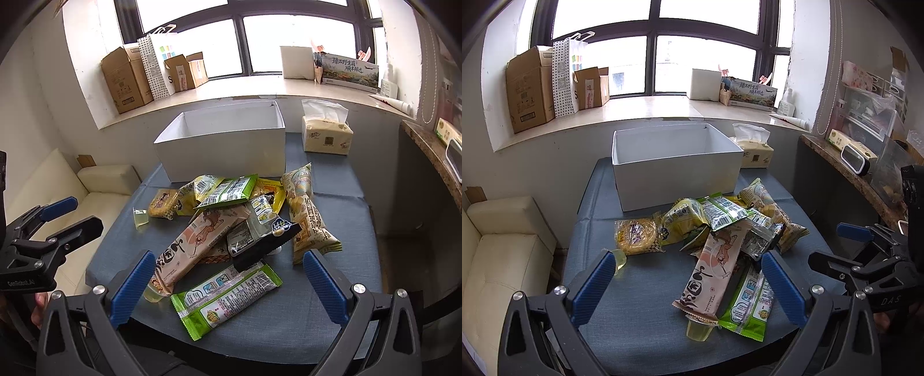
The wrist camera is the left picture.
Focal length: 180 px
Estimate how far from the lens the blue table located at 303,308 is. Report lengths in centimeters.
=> 19.8
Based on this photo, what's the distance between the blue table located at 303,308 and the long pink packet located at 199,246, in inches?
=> 7.0
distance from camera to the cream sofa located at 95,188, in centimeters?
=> 100.4
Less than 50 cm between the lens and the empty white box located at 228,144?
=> yes
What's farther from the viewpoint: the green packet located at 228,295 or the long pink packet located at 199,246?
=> long pink packet
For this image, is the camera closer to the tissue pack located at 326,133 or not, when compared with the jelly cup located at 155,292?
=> no
